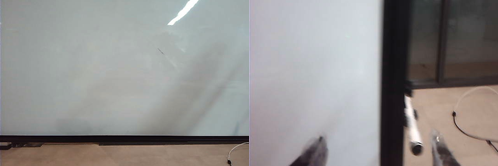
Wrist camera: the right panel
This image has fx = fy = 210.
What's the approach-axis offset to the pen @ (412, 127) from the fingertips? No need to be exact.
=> 0.14 meters
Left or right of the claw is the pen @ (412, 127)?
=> right
